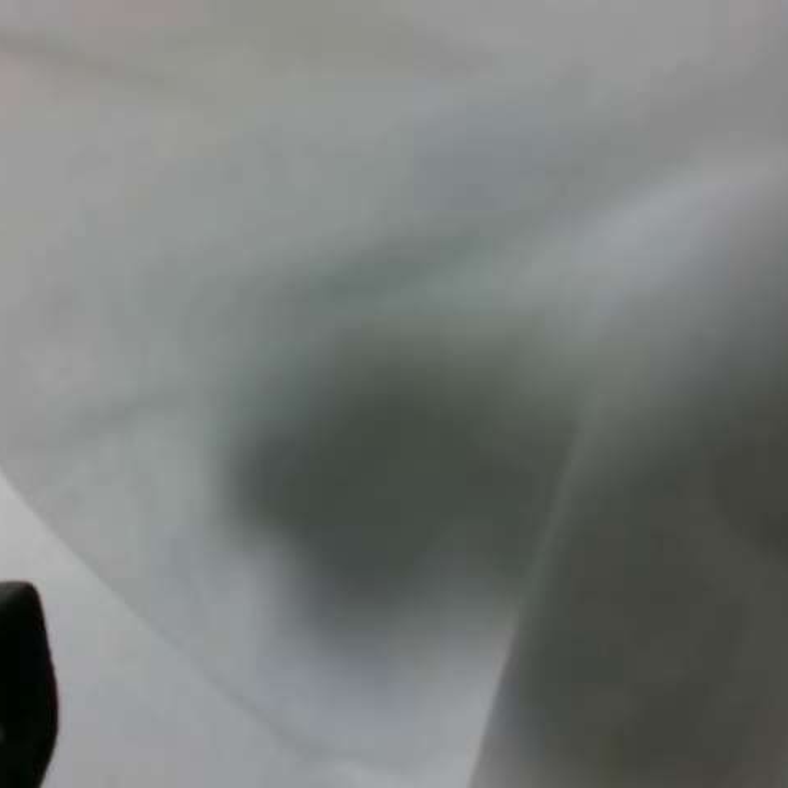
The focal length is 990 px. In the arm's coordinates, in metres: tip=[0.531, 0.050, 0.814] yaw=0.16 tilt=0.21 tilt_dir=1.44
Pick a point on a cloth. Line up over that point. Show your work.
Cloth: at (458, 357)
Going straight down, the gripper lands at: (415, 472)
Gap right in the picture ≈ 0.009 m
Gap up in the picture ≈ 0.024 m
Picture right, in the arm's axes = (cos(yaw), sin(yaw)) = (cos(0.16), sin(0.16)) = (0.987, 0.159)
Picture up, in the arm's axes = (-sin(yaw), cos(yaw)) = (-0.159, 0.987)
Move = gap right * picture right + gap up * picture up = 0.009 * (0.987, 0.159) + 0.024 * (-0.159, 0.987) = (0.005, 0.025) m
Target = tip + move = (0.531, 0.050) + (0.005, 0.025) = (0.536, 0.075) m
Length of the move = sqrt(0.005^2 + 0.025^2) = 0.025 m
Already lined up (within 0.02 m)? 0.025 >= 0.02, so no
